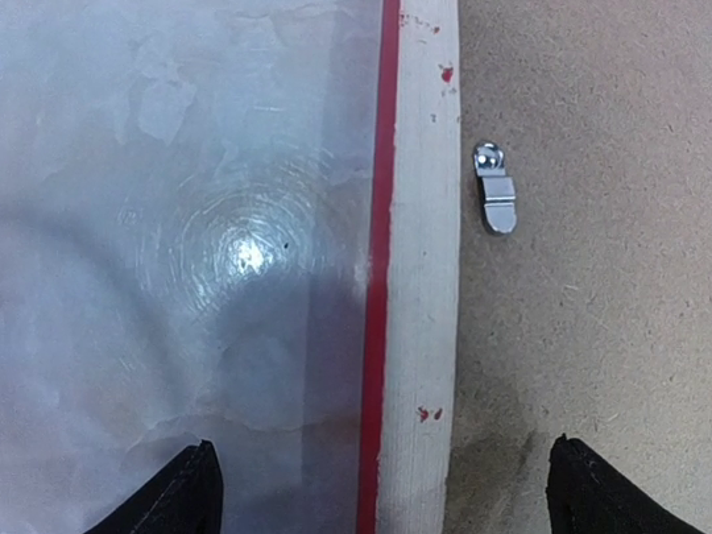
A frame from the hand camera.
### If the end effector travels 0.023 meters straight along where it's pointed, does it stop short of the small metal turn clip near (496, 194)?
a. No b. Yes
b

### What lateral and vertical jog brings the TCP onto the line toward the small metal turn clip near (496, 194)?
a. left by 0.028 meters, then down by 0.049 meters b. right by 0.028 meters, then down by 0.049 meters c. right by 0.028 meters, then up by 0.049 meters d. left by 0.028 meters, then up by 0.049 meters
c

